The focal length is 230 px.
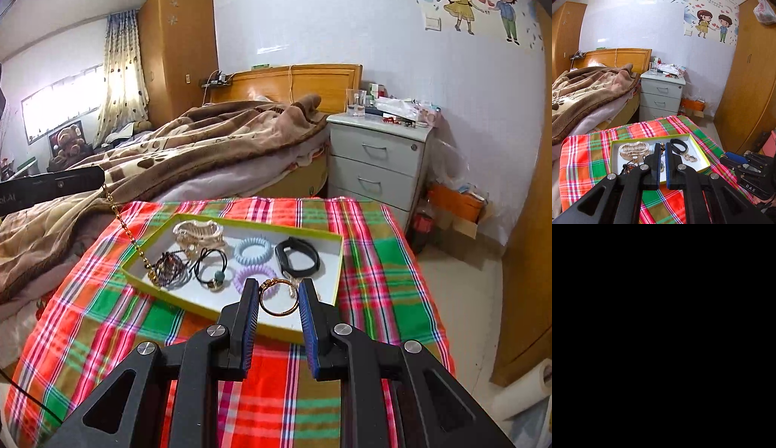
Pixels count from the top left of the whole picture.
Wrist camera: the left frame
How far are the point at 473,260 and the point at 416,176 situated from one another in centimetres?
65.0

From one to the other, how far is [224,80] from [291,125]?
1.250 meters

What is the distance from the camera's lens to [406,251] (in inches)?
12.01

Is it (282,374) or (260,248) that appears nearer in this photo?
(282,374)

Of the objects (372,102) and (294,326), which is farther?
(372,102)

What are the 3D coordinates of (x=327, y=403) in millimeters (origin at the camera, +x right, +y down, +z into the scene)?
(46, 160, 157)

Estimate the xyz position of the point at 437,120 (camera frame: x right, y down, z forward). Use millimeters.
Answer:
(744, -488, 801)

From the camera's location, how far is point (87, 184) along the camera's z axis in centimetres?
12.7

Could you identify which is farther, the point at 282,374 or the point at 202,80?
the point at 202,80

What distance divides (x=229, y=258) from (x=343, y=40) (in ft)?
4.646

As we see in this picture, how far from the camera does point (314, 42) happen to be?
1137 millimetres

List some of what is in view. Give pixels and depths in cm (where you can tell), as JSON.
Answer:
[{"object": "shiny gold metal bangle", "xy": [278, 298]}, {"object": "gold chain", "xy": [128, 231]}, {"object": "matt white cardboard tray", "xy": [318, 239], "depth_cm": 31.5}]

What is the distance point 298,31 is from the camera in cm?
115.5

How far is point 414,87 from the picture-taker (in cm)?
88.8

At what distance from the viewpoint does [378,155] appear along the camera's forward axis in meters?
0.784

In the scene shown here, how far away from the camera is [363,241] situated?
0.329 m

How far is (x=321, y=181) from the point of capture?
98.7 cm

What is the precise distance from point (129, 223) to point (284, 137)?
0.618m
